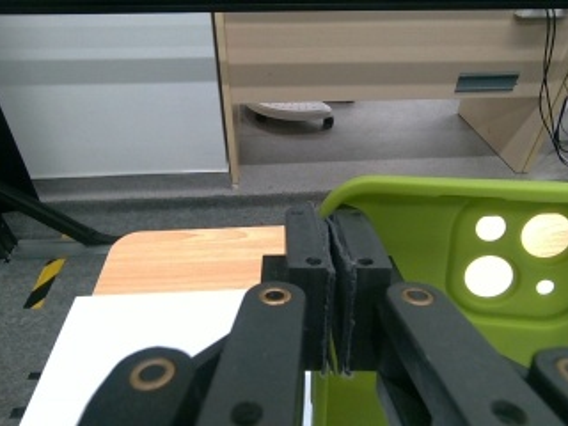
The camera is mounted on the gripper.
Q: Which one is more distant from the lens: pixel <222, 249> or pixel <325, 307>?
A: Pixel <222, 249>
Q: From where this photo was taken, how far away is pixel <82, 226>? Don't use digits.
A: One hundred twenty-three centimetres
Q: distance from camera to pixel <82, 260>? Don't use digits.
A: One hundred twenty-four centimetres
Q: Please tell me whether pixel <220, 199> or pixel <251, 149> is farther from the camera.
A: Pixel <251, 149>
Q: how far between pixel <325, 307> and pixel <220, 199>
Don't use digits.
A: One hundred forty centimetres
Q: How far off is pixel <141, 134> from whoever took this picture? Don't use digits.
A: One hundred thirty-three centimetres
